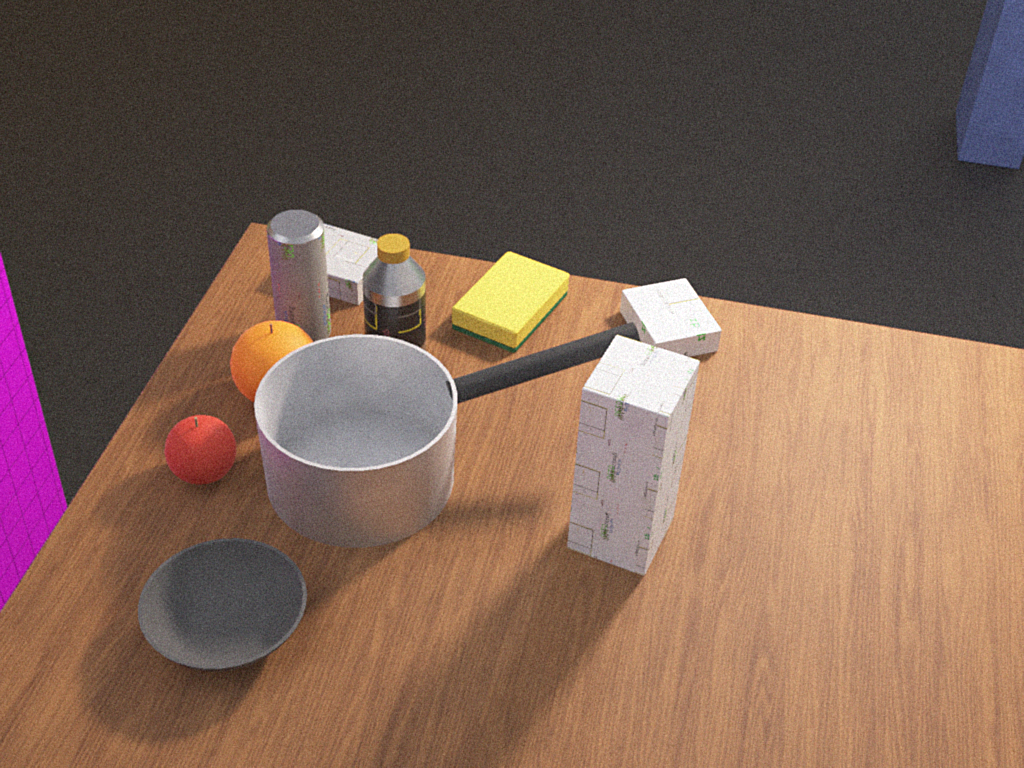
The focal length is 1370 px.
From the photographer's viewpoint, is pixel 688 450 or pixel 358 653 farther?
pixel 688 450

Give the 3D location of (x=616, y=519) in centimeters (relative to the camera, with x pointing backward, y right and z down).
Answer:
(-111.3, 8.5, 11.0)

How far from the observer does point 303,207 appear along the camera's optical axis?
8.813 feet

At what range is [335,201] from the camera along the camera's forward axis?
2.71 meters

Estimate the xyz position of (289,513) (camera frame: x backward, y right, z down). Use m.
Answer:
(-1.154, -0.188, 0.109)

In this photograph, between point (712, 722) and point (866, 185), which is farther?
point (866, 185)

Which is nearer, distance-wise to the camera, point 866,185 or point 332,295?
point 332,295

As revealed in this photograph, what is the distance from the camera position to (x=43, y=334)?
7.781 feet

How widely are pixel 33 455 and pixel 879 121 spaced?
2.00 m

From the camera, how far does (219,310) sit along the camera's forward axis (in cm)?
138.3

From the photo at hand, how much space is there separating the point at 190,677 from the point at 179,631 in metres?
0.04

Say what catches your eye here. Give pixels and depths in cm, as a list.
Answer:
- bowl (222, 604): 109.8 cm
- box (671, 318): 135.5 cm

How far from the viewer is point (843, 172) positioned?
2853mm

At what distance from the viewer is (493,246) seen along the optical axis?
2613 millimetres

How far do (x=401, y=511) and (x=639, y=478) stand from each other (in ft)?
0.67

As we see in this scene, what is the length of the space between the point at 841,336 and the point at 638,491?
1.338 feet

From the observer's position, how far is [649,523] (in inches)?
43.27

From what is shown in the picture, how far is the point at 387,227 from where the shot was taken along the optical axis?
264.6cm
